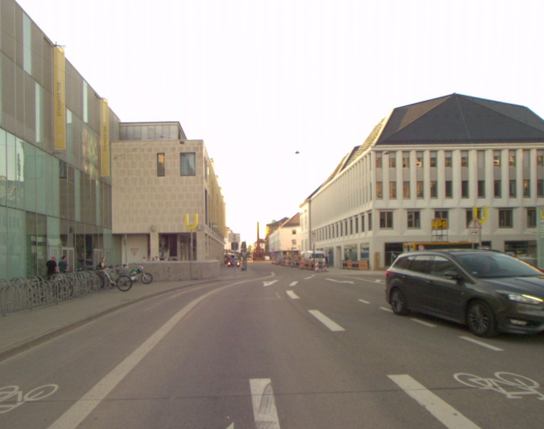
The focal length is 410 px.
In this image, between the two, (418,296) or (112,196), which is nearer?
(418,296)

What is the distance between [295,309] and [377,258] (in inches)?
1347

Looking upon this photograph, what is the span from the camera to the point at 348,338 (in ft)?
25.1

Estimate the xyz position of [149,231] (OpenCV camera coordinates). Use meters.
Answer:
(-13.22, 1.84, 42.69)

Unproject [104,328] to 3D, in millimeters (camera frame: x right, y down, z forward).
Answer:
(-4033, 2724, 9202)

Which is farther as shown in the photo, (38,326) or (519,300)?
(38,326)

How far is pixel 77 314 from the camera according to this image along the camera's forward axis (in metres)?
10.9

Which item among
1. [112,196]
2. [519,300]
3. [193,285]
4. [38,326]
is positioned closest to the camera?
[519,300]

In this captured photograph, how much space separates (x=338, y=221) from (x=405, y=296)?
51.6 meters

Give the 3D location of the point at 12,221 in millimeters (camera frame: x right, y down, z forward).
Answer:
(-15666, 420, 23413)

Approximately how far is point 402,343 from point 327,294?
27.3 feet

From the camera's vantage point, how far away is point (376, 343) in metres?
7.12

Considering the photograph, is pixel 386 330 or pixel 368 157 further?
pixel 368 157

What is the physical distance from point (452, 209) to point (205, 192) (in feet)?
86.1

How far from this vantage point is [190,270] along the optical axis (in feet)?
84.1

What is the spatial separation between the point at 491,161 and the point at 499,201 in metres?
4.31

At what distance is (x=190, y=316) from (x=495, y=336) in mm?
7085

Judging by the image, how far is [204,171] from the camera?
144 feet

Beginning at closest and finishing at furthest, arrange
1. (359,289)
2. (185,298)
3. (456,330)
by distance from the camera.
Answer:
(456,330)
(185,298)
(359,289)

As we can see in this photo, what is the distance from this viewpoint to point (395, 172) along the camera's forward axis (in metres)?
45.6

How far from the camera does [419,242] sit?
3807cm

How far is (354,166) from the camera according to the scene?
5311 cm

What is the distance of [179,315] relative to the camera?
11.0 m
